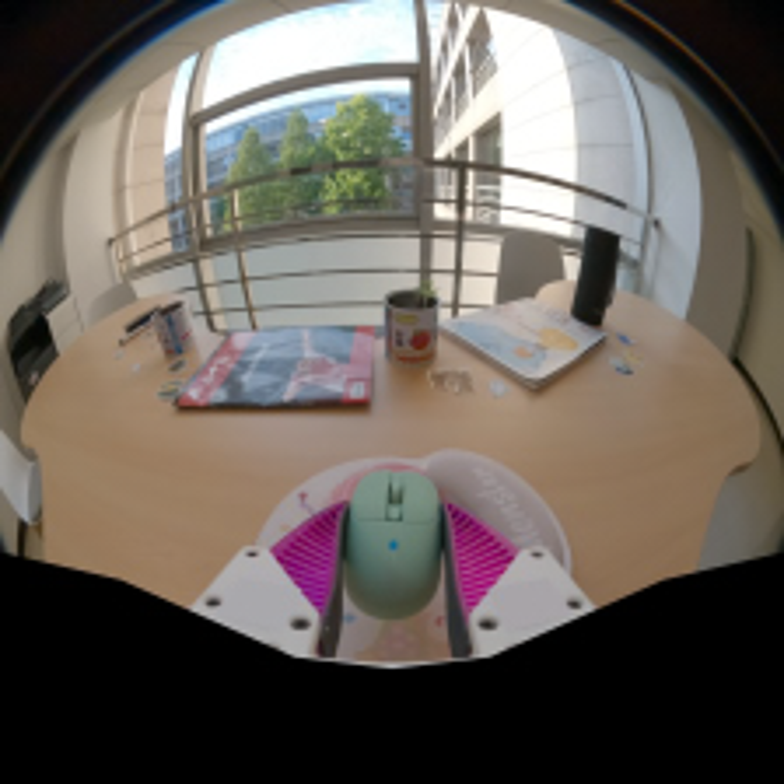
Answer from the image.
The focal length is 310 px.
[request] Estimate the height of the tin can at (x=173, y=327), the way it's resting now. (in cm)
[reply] 8.4
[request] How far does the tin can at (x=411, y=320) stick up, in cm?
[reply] 8.2
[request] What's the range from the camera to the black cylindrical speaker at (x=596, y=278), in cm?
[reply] 48.5
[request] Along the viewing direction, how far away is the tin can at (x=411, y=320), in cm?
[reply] 38.1
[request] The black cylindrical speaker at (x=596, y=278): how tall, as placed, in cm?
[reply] 19.4
